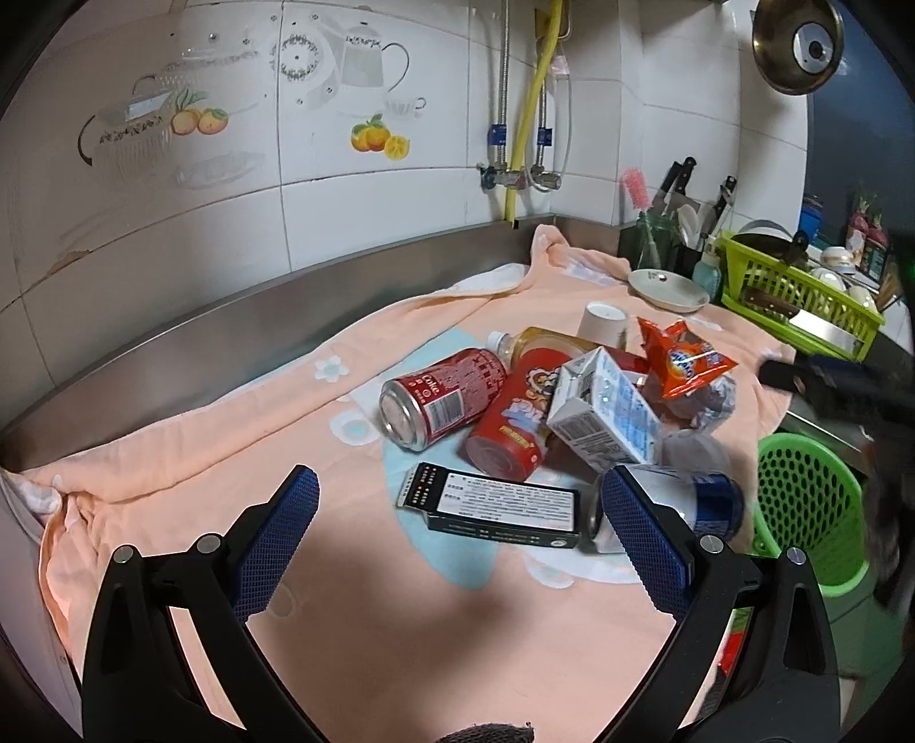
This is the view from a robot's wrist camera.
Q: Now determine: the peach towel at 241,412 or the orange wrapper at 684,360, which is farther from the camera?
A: the peach towel
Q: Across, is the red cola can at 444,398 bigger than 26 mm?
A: yes
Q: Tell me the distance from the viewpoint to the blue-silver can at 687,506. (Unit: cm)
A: around 18.1 cm
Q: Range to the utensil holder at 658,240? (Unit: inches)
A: around 27.6 in
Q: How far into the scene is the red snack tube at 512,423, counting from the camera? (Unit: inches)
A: around 10.0 in
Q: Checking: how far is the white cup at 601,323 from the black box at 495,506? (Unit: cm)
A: around 22.9 cm
